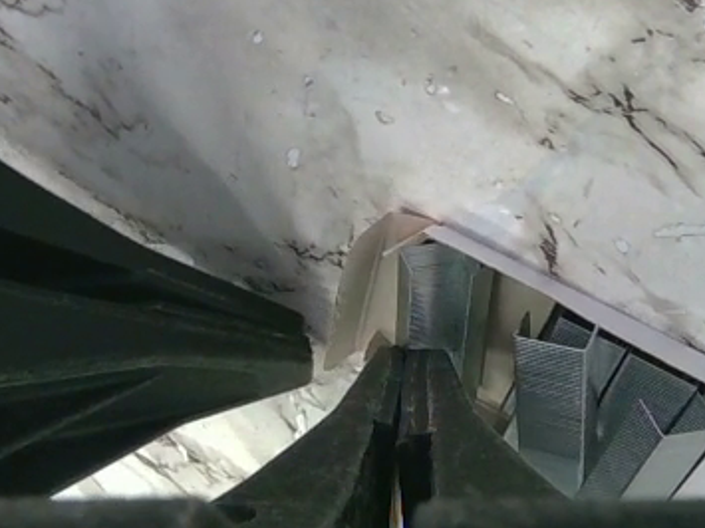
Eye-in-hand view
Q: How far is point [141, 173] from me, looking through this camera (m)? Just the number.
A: 0.179
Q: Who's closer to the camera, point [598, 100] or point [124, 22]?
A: point [598, 100]
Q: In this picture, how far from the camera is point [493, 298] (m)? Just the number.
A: 0.146
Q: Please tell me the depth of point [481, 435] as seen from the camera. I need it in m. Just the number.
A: 0.097
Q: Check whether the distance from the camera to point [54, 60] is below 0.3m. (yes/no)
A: Yes.
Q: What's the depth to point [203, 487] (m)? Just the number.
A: 0.244
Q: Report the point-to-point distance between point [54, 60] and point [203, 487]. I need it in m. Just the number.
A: 0.133
